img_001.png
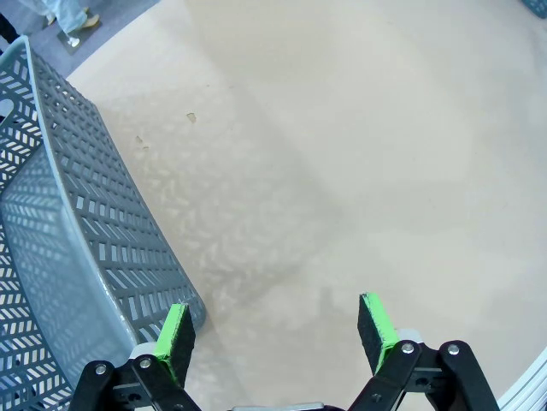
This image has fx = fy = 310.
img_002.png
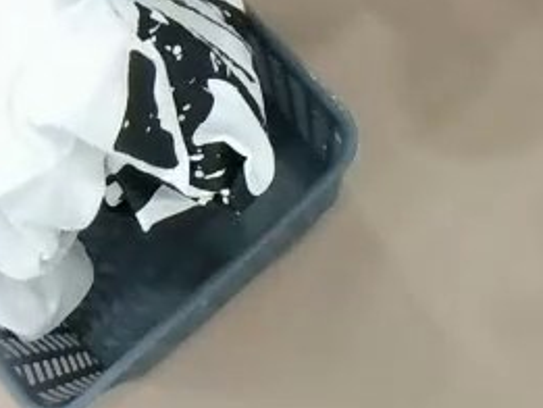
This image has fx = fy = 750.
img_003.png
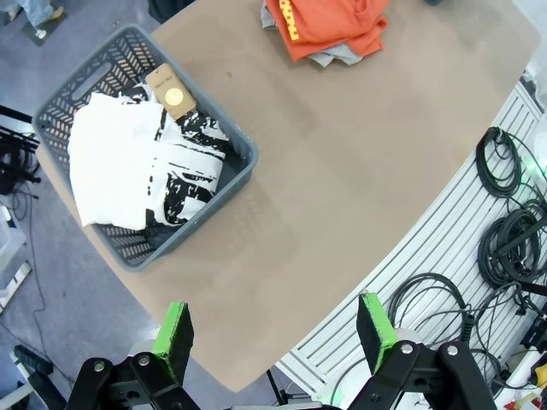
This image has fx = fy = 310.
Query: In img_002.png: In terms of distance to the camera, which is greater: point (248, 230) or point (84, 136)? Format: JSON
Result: {"answer": "point (248, 230)"}
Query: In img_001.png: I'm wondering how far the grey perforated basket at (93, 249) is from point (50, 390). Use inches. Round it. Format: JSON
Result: {"answer_in": 9}
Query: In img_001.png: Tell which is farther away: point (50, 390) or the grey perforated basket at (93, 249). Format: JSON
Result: {"answer": "point (50, 390)"}
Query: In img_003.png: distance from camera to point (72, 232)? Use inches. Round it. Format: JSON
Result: {"answer_in": 53}
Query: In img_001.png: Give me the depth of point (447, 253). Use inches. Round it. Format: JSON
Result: {"answer_in": 9}
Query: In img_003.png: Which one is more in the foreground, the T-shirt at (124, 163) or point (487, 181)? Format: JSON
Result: {"answer": "T-shirt at (124, 163)"}
